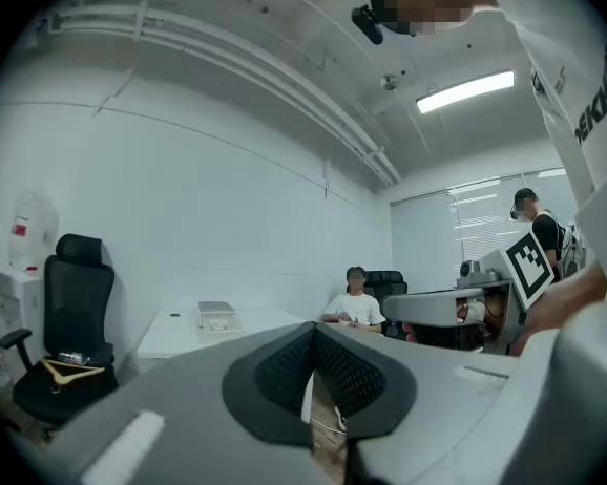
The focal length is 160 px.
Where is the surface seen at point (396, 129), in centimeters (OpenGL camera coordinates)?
(167.0, 211.4, -229.0)

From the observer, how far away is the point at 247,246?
1269 mm

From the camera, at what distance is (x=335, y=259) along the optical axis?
1.897m

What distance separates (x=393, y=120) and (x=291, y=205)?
249.1cm

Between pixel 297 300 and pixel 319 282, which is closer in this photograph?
pixel 297 300

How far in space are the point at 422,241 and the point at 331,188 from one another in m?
1.607

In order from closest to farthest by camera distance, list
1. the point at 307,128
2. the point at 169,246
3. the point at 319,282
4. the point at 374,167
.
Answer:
the point at 169,246, the point at 319,282, the point at 307,128, the point at 374,167

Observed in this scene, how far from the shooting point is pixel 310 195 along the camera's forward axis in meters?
1.789

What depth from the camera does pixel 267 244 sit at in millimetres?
1378

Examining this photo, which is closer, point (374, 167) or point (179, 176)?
point (179, 176)

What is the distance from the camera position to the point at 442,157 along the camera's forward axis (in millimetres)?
1910

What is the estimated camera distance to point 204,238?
1069mm

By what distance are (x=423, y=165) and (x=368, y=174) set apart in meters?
1.062

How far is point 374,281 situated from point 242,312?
59.05 inches

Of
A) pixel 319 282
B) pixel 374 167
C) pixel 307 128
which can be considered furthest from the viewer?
pixel 374 167

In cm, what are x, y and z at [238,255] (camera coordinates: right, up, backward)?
(-51.1, -10.2, -121.4)

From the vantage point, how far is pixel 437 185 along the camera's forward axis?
6.419 ft

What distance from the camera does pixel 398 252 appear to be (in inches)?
90.96

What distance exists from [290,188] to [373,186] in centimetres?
205.9

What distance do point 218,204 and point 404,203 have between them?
2.696m

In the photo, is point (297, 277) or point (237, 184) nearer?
point (237, 184)

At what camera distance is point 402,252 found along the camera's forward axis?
225.4 centimetres

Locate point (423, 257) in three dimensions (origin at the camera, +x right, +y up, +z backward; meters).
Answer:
(1.790, -0.221, -1.985)
